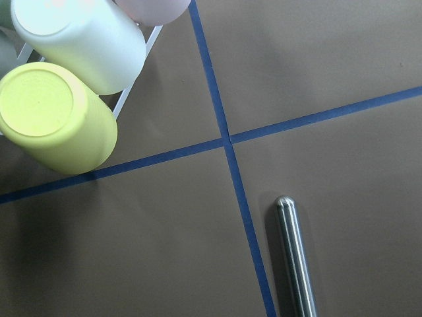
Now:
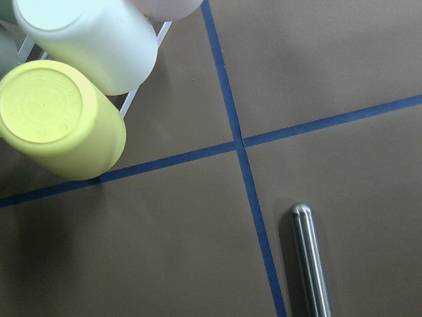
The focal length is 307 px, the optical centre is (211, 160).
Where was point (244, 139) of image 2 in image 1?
[231, 135]
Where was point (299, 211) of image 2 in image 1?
[282, 203]
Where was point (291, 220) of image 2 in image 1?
[275, 211]
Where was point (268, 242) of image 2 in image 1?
[255, 233]
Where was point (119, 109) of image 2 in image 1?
[111, 107]
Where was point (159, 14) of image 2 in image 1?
[147, 19]
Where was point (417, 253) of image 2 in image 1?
[397, 243]
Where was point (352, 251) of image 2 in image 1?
[335, 241]
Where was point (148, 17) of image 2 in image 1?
[138, 23]
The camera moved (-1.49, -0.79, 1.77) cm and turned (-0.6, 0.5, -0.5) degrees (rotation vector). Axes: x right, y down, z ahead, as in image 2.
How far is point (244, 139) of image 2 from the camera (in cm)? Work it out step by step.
Same point in image 1: (231, 135)
Lens distortion: small
Corrected for the turn = (231, 135) rotated by (0.6, -0.5, 0.5) degrees = (229, 132)
Shift in x = 229 − 244 = -15 px
Pixels from centre = 229 − 211 = 18 px
Depth = (focal length × move right − pixels from centre × move ahead) / shift = (307 × (-1.49) − 18 × 1.77) / (-15) = (-457.43 − 31.86) / (-15) = -489.29 / (-15) = 32.6 cm
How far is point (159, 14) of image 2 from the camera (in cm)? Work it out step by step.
Same point in image 1: (147, 19)
Lens distortion: small
Corrected for the turn = (147, 19) rotated by (0.6, -0.5, 0.5) degrees = (145, 14)
Shift in x = 145 − 159 = -14 px
Pixels from centre = 145 − 211 = -66 px
Depth = (focal length × move right − pixels from centre × move ahead) / shift = (307 × (-1.49) − (-66) × 1.77) / (-14) = (-457.43 − (-116.82)) / (-14) = -340.61 / (-14) = 24.3 cm
